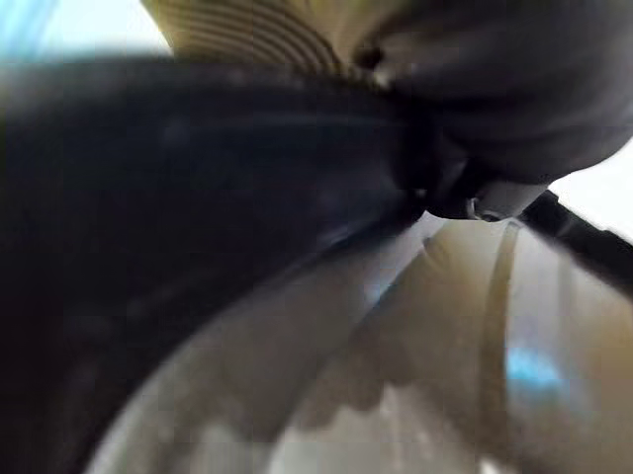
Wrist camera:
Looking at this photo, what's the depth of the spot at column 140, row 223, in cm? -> 6.7 cm
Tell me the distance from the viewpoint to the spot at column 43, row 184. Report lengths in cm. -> 5.6 cm
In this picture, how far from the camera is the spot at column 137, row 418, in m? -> 0.077 m
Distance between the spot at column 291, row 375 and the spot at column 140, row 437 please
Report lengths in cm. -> 4.0 cm
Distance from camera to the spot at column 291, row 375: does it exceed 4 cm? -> yep
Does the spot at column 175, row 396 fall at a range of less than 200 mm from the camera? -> yep
